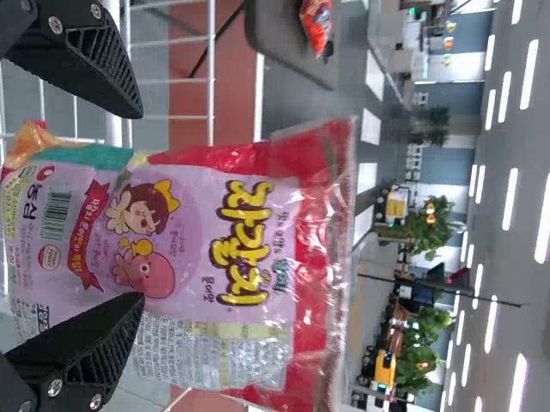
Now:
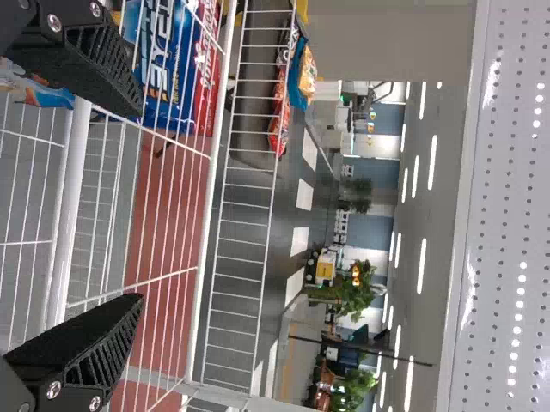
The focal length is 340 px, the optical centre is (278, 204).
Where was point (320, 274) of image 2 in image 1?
[390, 212]
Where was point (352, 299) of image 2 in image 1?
[427, 238]
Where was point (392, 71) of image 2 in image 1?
out of view
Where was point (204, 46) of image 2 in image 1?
out of view
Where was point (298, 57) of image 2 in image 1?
out of view
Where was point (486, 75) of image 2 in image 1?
out of view
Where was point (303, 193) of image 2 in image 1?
[369, 125]
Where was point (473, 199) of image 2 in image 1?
out of view
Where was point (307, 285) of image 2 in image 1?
[377, 224]
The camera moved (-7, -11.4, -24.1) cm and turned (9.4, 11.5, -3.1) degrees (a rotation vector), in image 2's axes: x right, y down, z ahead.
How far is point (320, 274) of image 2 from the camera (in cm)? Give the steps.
Match in image 1: (390, 212)
Lens distortion: small
Without the rotation = (390, 212) rotated by (-9.4, -11.5, 3.1) degrees = (317, 271)
Parallax in x = 317 − 320 = -3 px, too small to triangulate
Estimated depth ≈ 785.3 cm
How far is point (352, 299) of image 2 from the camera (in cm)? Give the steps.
Match in image 1: (427, 238)
Lens distortion: small
Without the rotation = (427, 238) rotated by (-9.4, -11.5, 3.1) degrees = (351, 298)
Parallax in x = 351 − 352 = -1 px, too small to triangulate
Estimated depth ≈ 758.6 cm
